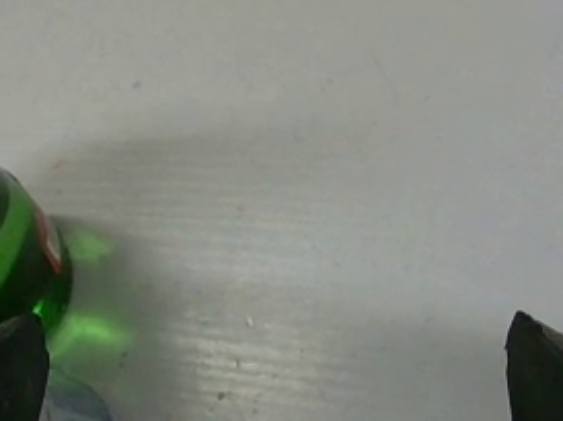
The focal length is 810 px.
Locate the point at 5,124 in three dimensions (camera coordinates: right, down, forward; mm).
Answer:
(-105, -33, 311)

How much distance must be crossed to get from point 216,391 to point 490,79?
13.9cm

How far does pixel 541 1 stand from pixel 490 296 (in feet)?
0.36

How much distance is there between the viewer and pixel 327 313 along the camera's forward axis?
259 millimetres

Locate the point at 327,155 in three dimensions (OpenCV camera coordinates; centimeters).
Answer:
(1.6, -1.9, 27.9)

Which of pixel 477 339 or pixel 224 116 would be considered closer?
pixel 477 339

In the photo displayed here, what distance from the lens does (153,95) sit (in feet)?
0.99

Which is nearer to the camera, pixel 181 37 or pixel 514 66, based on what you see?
pixel 514 66

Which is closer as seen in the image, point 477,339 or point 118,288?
point 477,339

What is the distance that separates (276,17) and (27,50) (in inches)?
3.94

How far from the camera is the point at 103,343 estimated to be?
0.27 meters

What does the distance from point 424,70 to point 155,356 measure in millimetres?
134

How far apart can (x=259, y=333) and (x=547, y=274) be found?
3.65 inches

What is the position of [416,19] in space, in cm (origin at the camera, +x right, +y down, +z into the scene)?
(4.8, -6.8, 29.2)

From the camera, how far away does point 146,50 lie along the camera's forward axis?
31.1 cm

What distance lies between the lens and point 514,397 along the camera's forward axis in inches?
5.54

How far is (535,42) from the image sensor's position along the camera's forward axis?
279 millimetres

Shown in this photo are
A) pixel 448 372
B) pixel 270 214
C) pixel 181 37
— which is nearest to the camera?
pixel 448 372

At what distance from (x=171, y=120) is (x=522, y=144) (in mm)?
124

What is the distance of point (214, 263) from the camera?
273mm

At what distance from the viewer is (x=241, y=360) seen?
259mm

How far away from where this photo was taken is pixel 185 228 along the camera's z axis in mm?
280

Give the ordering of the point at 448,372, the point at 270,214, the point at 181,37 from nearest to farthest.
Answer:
the point at 448,372 < the point at 270,214 < the point at 181,37
